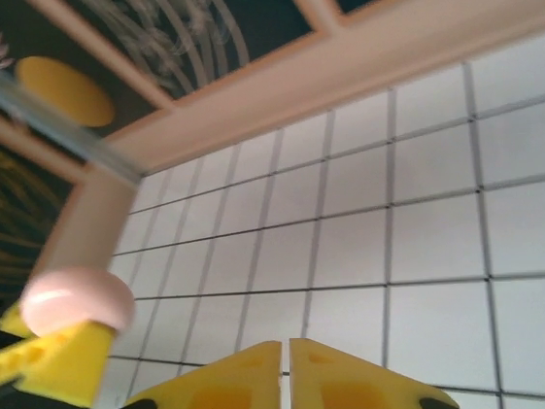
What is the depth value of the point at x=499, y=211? approx. 0.380 m
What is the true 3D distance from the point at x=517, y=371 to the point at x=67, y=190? approx. 0.849 m
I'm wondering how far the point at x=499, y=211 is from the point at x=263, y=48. approx. 0.400 m
